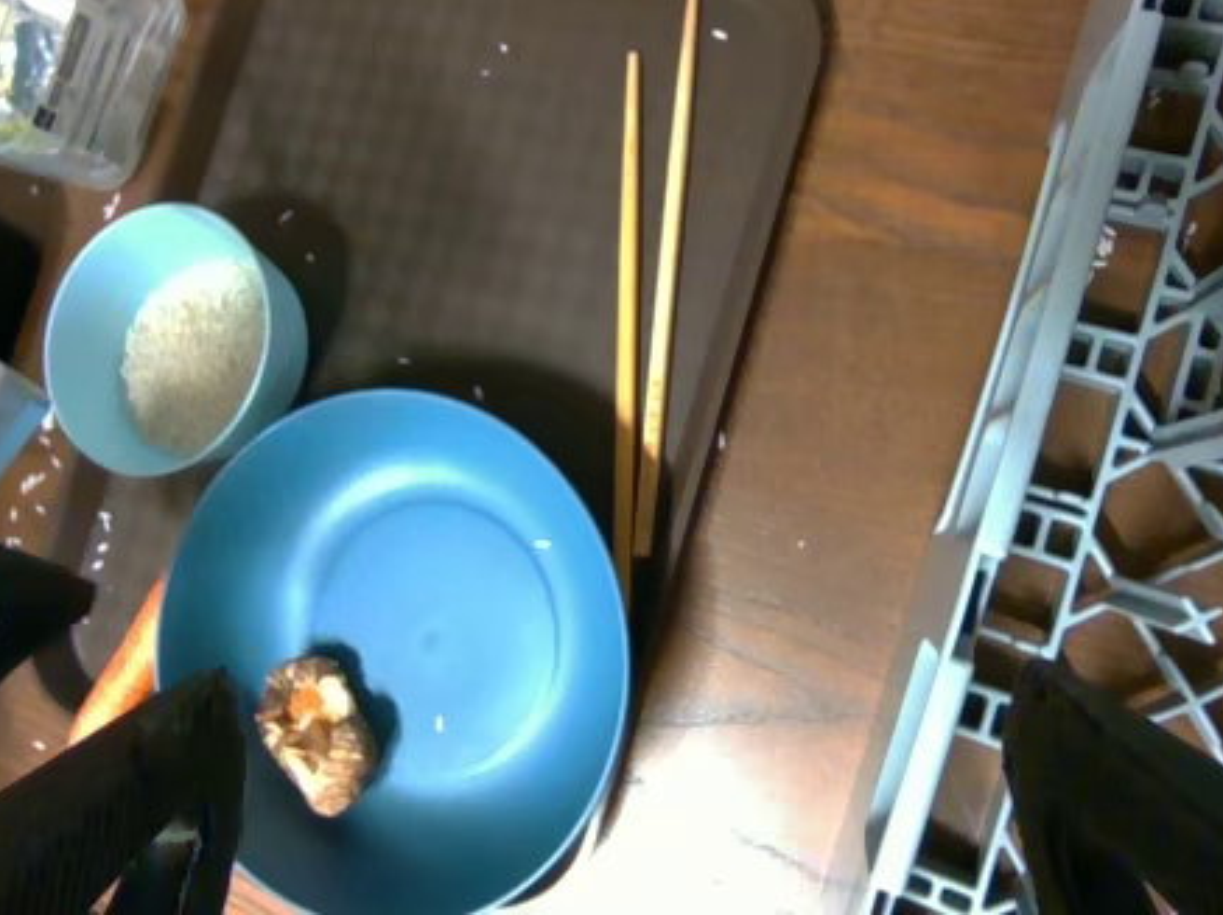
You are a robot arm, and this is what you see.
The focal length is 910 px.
How big is the brown food scrap along its longest side? Answer in centimetres.
6.4
How far away from the viewer does the light-blue cup sit? Answer in centimetres.
42.1
How much distance lies between the light-blue cup seen at 166,239 and the brown food scrap seen at 309,717, point to point? Answer in centimetres.
22.8
Is the brown food scrap more than 5 cm in width? (Y/N)
N
